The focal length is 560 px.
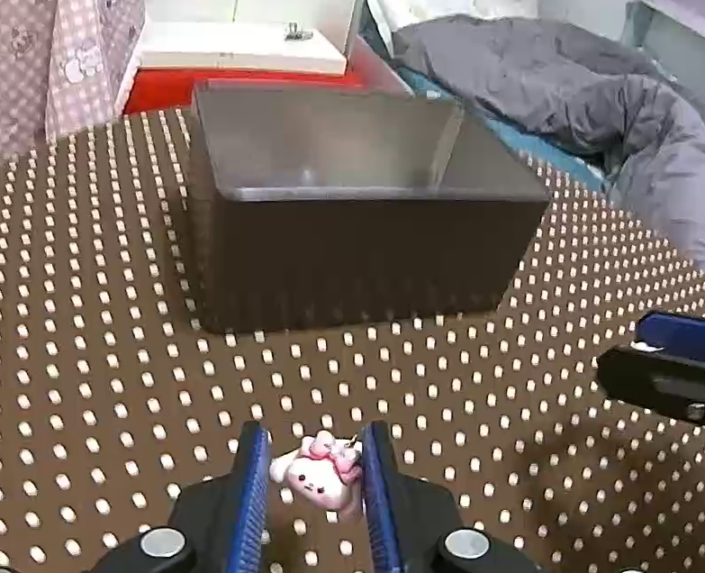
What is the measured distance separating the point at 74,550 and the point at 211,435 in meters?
0.06

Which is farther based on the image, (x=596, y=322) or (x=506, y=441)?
(x=596, y=322)

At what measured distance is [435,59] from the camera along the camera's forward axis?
133.7 cm

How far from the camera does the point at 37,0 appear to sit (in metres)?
0.70

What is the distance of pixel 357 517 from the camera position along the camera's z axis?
0.17 m

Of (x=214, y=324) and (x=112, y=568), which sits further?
(x=214, y=324)

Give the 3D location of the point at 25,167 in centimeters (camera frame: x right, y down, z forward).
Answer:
(-18.3, -6.9, 27.0)

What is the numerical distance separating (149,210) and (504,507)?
0.21 meters

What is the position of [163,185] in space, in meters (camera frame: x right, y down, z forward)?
(-0.101, -0.055, 0.284)

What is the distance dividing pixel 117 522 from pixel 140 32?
137.9cm

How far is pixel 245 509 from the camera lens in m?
0.09

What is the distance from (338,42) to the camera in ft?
5.55

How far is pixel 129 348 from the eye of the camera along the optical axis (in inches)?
7.87

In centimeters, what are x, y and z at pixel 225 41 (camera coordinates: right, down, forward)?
(-33.5, -66.6, 138.0)

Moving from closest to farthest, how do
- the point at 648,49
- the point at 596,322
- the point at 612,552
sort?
the point at 612,552 < the point at 596,322 < the point at 648,49

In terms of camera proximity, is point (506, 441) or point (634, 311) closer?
point (506, 441)

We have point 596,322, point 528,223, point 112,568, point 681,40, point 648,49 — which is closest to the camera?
point 112,568

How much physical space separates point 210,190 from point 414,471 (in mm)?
122

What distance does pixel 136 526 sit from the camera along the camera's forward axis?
15.0cm

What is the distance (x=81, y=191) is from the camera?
0.867 feet

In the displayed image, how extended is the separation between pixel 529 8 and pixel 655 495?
1951mm

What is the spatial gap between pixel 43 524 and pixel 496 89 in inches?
51.82

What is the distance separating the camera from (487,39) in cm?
140.7
